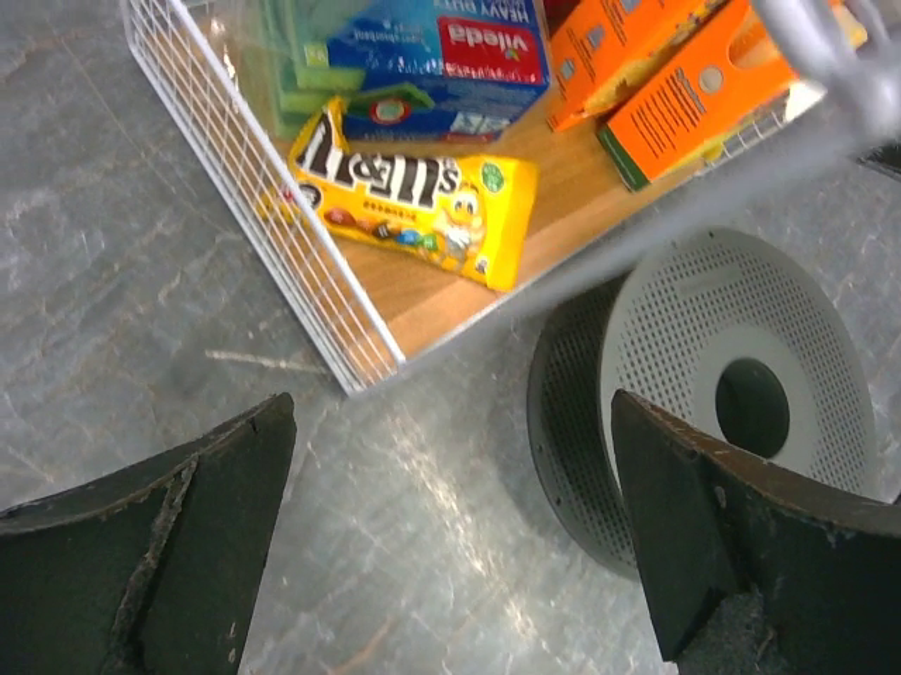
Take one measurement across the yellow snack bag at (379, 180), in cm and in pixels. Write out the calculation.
True size ~ 12.0 cm
Edge pixels: (290, 150), (526, 230)
Apparent size = sqrt((526 - 290)**2 + (230 - 150)**2) = 249 px
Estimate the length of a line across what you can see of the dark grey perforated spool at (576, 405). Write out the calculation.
True size ~ 14.1 cm
Edge pixels: (571, 301), (584, 548)
Apparent size = sqrt((584 - 571)**2 + (548 - 301)**2) = 247 px
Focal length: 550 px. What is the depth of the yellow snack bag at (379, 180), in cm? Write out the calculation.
Depth = focal length * true size / apparent size = 550 * 12.0 / 249 = 26.5 cm
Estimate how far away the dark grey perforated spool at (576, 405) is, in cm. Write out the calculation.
Depth = focal length * true size / apparent size = 550 * 14.1 / 247 = 31.4 cm
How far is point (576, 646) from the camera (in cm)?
29.1
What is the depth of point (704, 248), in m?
0.293
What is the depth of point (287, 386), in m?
0.258
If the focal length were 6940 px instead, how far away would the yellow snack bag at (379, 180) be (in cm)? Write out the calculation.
Depth = focal length * true size / apparent size = 6940 * 12.0 / 249 = 334.5 cm
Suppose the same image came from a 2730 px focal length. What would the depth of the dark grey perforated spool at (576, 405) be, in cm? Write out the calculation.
Depth = focal length * true size / apparent size = 2730 * 14.1 / 247 = 155.8 cm
